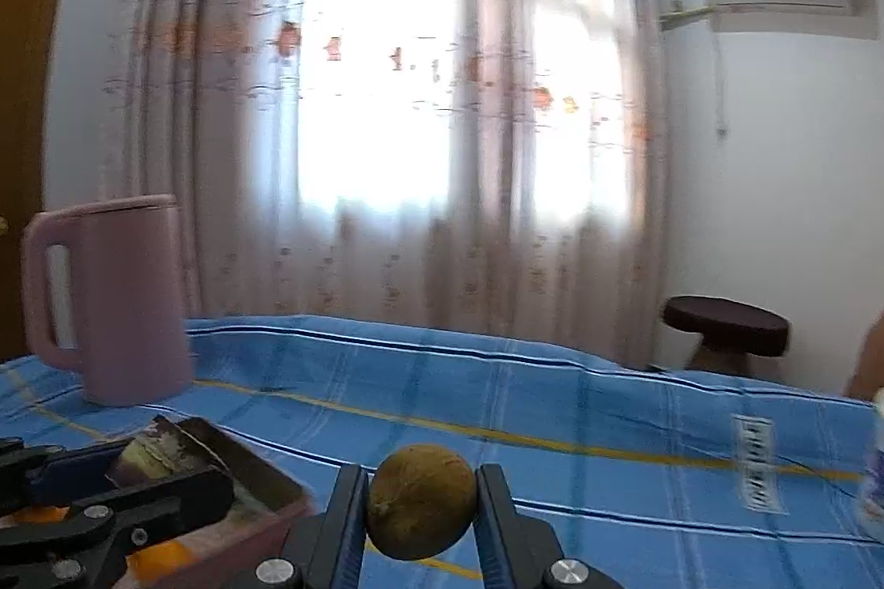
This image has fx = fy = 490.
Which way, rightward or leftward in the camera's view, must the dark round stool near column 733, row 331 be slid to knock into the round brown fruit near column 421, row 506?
leftward
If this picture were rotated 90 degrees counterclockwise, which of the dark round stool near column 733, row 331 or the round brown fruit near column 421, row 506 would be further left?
the dark round stool
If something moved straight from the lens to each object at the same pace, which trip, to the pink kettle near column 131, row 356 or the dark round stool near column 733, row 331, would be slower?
the dark round stool
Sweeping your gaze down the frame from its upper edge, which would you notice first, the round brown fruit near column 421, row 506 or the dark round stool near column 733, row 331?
the dark round stool
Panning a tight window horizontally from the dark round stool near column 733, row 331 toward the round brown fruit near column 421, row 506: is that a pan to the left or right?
left
